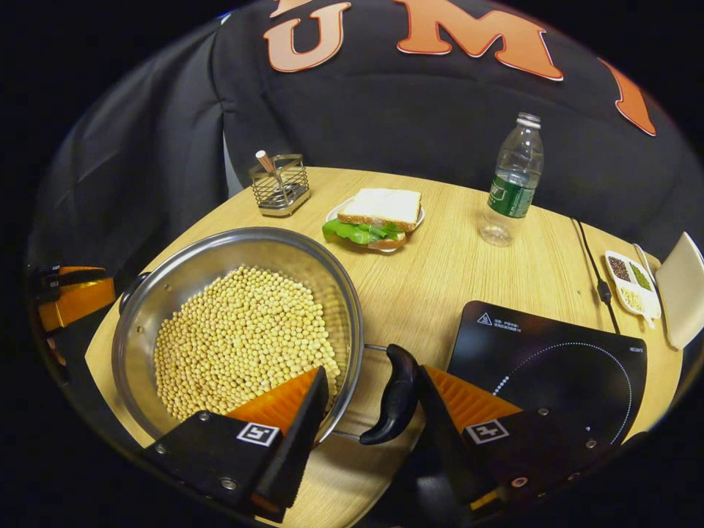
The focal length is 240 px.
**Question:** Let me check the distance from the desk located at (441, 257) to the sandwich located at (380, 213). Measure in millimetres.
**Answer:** Straight line: 107 mm.

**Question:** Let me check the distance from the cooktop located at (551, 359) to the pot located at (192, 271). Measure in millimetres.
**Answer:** Straight line: 376 mm.

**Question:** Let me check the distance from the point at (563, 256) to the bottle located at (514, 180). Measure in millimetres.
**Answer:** Straight line: 181 mm.

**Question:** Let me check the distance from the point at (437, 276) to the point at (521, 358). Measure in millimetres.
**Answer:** Straight line: 159 mm.

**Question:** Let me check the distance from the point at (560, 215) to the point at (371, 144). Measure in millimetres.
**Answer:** Straight line: 491 mm.

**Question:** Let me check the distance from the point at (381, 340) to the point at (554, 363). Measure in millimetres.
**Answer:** Straight line: 167 mm.

